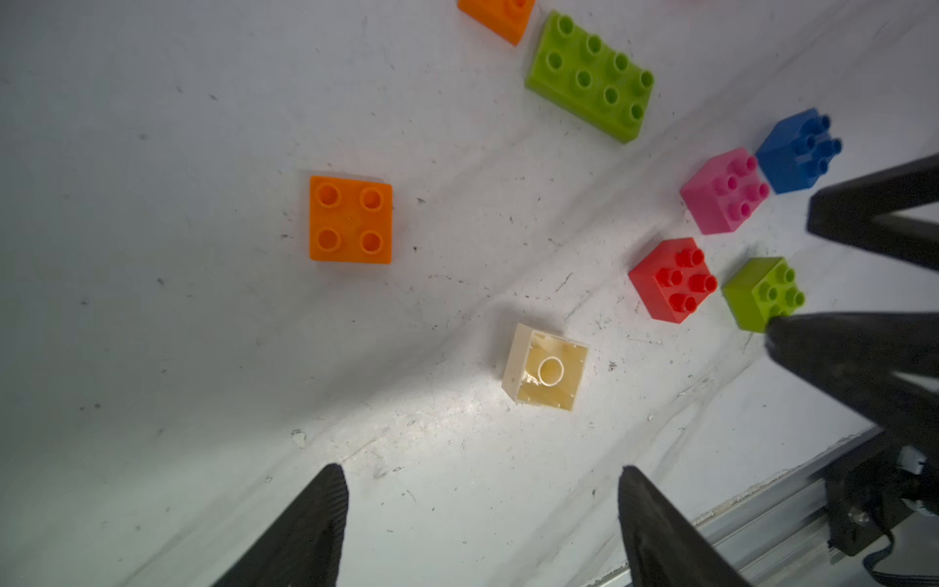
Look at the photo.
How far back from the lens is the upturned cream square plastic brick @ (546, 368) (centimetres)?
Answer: 15.0
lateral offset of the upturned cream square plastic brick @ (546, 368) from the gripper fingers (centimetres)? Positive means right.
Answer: 2.7
